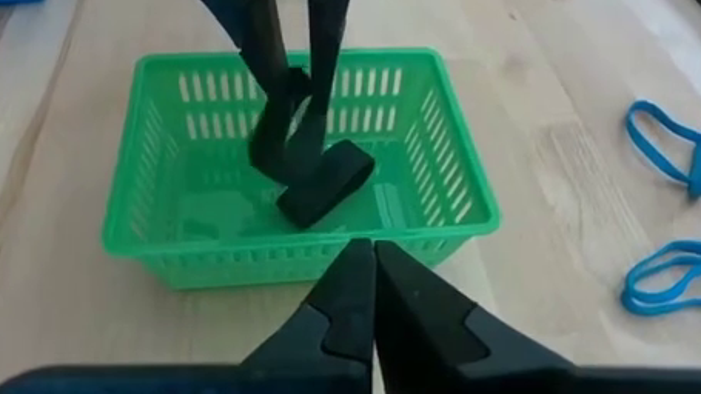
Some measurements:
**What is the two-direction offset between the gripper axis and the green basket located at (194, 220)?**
left: 7.9 cm / down: 5.4 cm

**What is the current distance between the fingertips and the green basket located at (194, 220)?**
approx. 16.3 cm

